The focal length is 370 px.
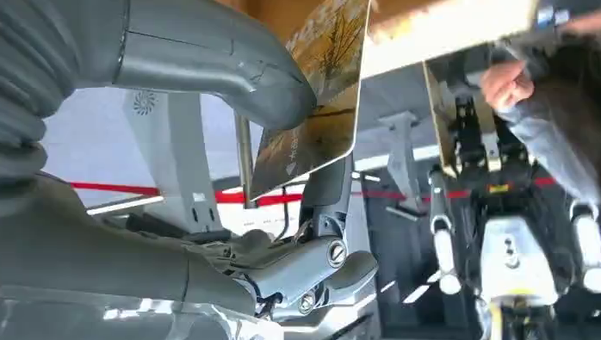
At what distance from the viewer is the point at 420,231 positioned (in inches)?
236.06

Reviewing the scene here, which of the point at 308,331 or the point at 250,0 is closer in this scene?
the point at 250,0

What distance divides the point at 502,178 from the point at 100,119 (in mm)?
2719

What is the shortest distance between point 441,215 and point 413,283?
4454 millimetres

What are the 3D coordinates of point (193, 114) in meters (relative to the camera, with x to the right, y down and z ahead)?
(-0.399, -0.208, 1.385)

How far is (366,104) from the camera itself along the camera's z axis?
3.344 m

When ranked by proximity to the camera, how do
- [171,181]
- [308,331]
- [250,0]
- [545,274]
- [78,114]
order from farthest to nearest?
[308,331], [78,114], [545,274], [171,181], [250,0]

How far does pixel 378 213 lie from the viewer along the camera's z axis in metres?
6.247

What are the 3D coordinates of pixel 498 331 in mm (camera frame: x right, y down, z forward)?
(900, 738, 1680)

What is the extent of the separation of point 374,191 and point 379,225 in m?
0.580

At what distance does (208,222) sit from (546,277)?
143.3cm

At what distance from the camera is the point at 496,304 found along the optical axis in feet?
5.600

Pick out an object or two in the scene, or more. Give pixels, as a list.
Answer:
- card (320, 91)

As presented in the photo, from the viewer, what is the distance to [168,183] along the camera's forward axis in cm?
122.3

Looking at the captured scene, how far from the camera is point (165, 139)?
4.087ft

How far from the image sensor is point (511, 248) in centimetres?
166.5

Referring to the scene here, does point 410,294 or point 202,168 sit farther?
point 410,294

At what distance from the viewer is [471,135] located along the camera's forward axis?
1.914 meters
